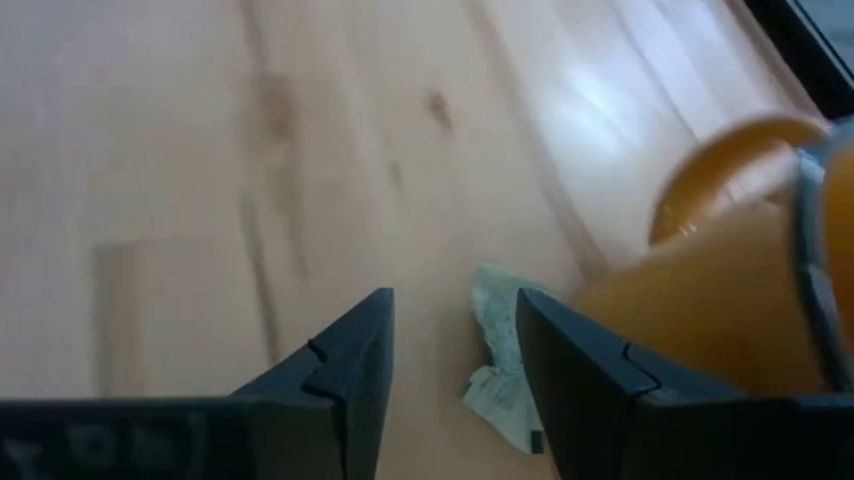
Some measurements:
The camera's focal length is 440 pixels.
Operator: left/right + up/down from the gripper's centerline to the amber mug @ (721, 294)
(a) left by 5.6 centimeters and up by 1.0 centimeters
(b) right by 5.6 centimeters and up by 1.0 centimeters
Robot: b
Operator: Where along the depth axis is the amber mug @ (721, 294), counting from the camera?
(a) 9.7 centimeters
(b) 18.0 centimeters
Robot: a
